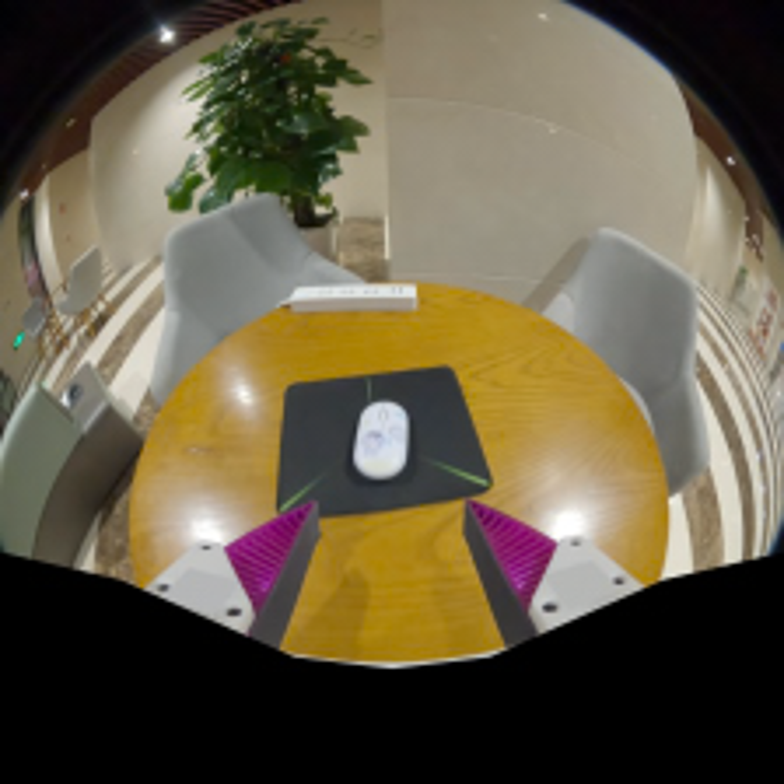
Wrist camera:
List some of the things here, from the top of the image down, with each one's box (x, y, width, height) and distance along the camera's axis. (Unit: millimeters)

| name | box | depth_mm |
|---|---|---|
| gray chair | [150, 192, 214, 214] | 930 |
| white power strip | [280, 284, 136, 28] | 532 |
| black mouse pad | [276, 368, 218, 146] | 394 |
| white computer mouse | [354, 402, 56, 78] | 344 |

